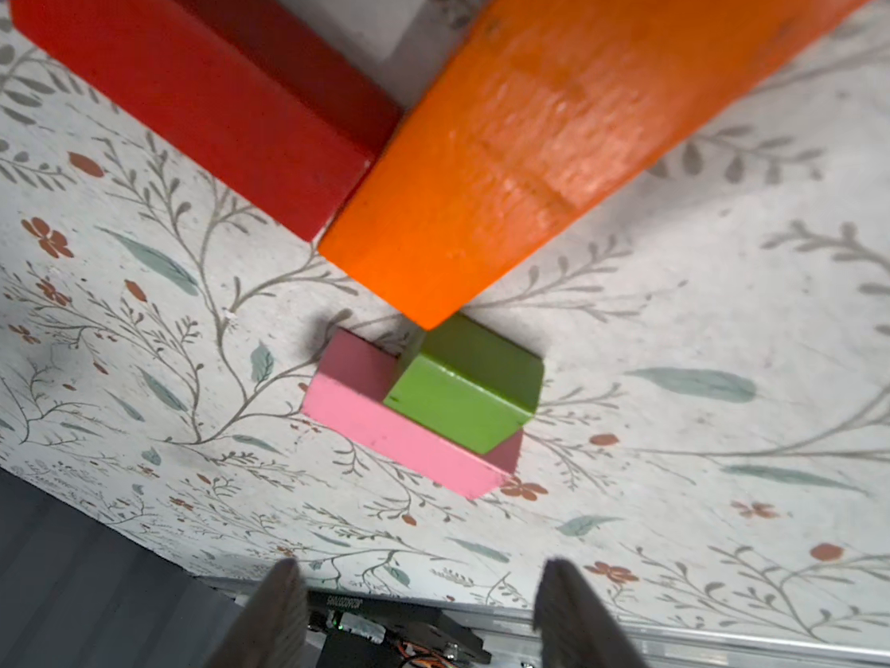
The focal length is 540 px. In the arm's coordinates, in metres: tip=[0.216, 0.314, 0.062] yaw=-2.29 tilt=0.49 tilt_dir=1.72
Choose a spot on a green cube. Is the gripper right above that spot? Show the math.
Green cube: at (466, 388)
Spot straight below the gripper: (496, 377)
Error right in the image ≈ -0.006 m
Error up in the image ≈ -0.002 m
Image right, in the arm's axes = (cos(yaw), sin(yaw)) = (cos(-2.29), sin(-2.29)) = (-0.659, -0.752)
Image up, in the arm's axes = (-sin(yaw), cos(yaw)) = (0.752, -0.659)
Move = error right × image right + error up × image up = -0.006 × (-0.659, -0.752) + (-0.002) × (0.752, -0.659) = (0.002, 0.006) m
Target = tip + move = (0.216, 0.314) + (0.002, 0.006) = (0.218, 0.320) m
Distance to move = √(0.002² + 0.006²) = 0.006 m
Lined up (within 0.02 m)? 0.006 < 0.02, so yes
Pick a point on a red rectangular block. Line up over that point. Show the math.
Red rectangular block: at (131, 0)
Spot straight below the gripper: (496, 377)
Error right in the image ≈ -0.060 m
Error up in the image ≈ 0.073 m
Image right, in the arm's axes = (cos(yaw), sin(yaw)) = (cos(-2.29), sin(-2.29)) = (-0.659, -0.752)
Image up, in the arm's axes = (-sin(yaw), cos(yaw)) = (0.752, -0.659)
Move = error right × image right + error up × image up = -0.060 × (-0.659, -0.752) + 0.073 × (0.752, -0.659) = (0.094, -0.003) m
Target = tip + move = (0.216, 0.314) + (0.094, -0.003) = (0.310, 0.311) m
Distance to move = √(0.094² + (-0.003)²) = 0.094 m
Lined up to begin with (within 0.02 m)? 0.094 ≥ 0.02, so no
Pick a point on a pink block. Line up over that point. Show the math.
Pink block: at (354, 378)
Spot straight below the gripper: (496, 377)
Error right in the image ≈ -0.037 m
Error up in the image ≈ -0.018 m
Image right, in the arm's axes = (cos(yaw), sin(yaw)) = (cos(-2.29), sin(-2.29)) = (-0.659, -0.752)
Image up, in the arm's axes = (-sin(yaw), cos(yaw)) = (0.752, -0.659)
Move = error right × image right + error up × image up = -0.037 × (-0.659, -0.752) + (-0.018) × (0.752, -0.659) = (0.011, 0.040) m
Target = tip + move = (0.216, 0.314) + (0.011, 0.040) = (0.227, 0.354) m
Distance to move = √(0.011² + 0.040²) = 0.041 m
Lined up to begin with (within 0.02 m)? 0.041 ≥ 0.02, so no
